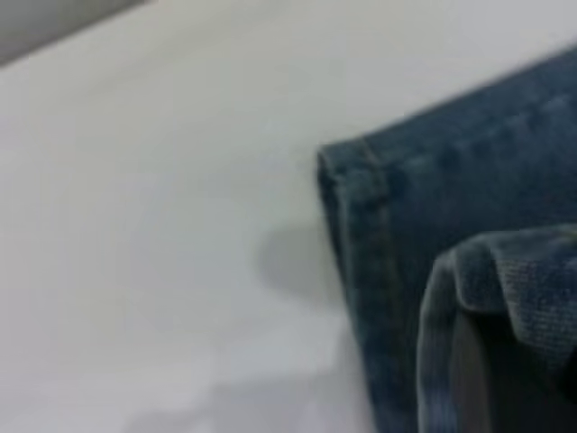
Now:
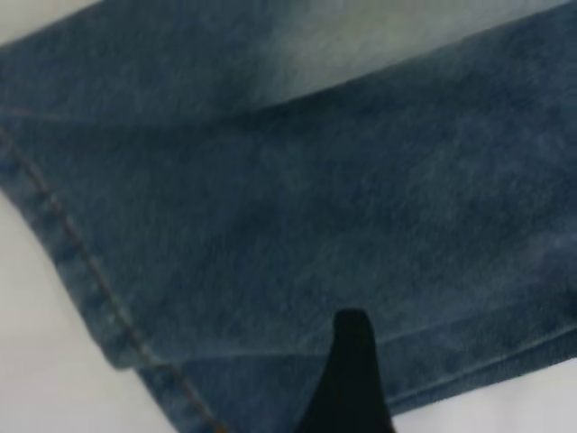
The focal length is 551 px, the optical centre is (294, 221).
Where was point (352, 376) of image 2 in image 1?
on the gripper
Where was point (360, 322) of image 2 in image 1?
on the gripper
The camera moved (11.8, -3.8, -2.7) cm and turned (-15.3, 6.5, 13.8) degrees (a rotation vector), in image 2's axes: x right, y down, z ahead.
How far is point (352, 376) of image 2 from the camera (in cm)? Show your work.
In image 1: it moves with the camera, so can't triangulate
Depth by eye ≈ 9.7 cm
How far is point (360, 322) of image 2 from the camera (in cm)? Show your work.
In image 1: it moves with the camera, so can't triangulate
Depth by eye ≈ 12.0 cm
